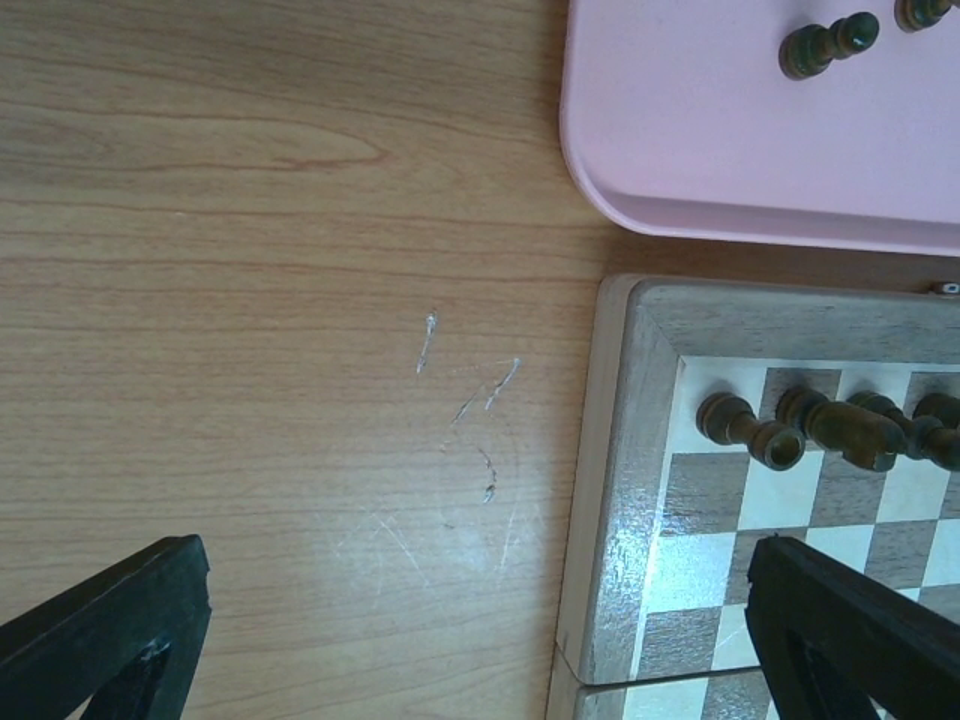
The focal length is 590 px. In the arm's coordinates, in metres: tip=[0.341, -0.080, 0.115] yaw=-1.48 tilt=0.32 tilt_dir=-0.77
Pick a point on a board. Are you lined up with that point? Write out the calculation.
Board: at (618, 480)
Where the gripper would land: (401, 400)
Error right in the image ≈ 0.067 m
Error up in the image ≈ -0.025 m
Image right, in the arm's axes = (cos(yaw), sin(yaw)) = (cos(-1.48), sin(-1.48)) = (0.091, -0.996)
Image up, in the arm's axes = (-sin(yaw), cos(yaw)) = (0.996, 0.091)
Move = error right × image right + error up × image up = 0.067 × (0.091, -0.996) + (-0.025) × (0.996, 0.091) = (-0.019, -0.069) m
Goal = tip + move = (0.341, -0.080) + (-0.019, -0.069) = (0.322, -0.149) m
Distance to move = √((-0.019)² + (-0.069)²) = 0.072 m
Lined up (within 0.02 m)? 0.072 ≥ 0.02, so no
